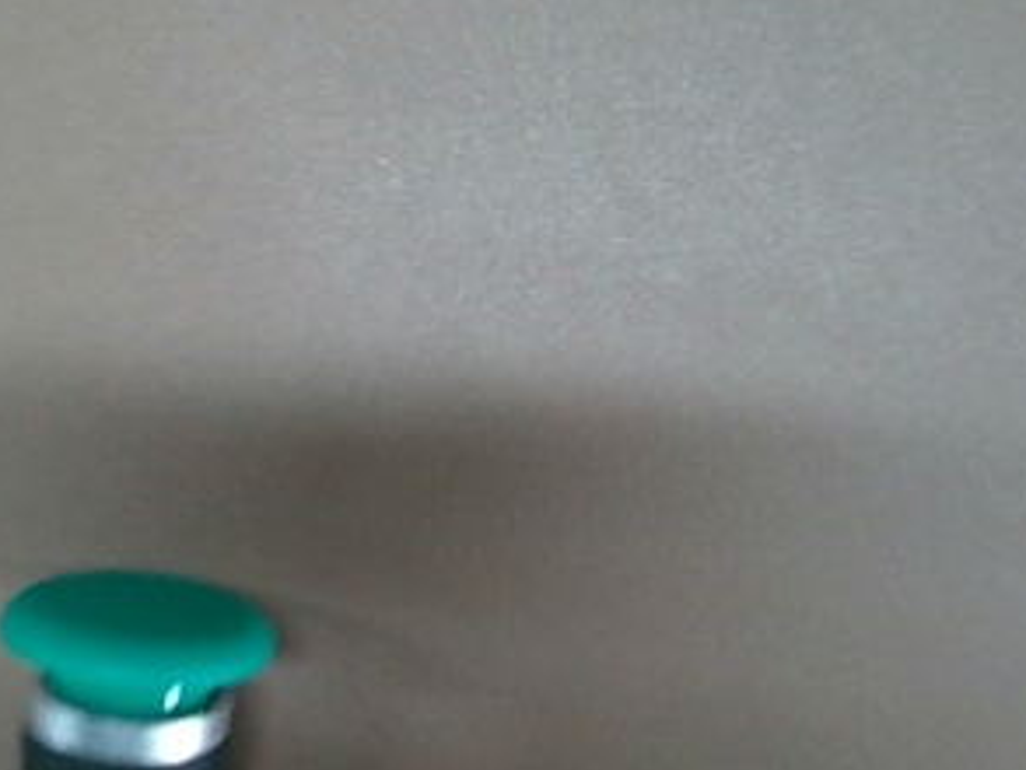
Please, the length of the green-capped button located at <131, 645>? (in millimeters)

38 mm

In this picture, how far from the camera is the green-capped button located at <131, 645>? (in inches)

7.4 in

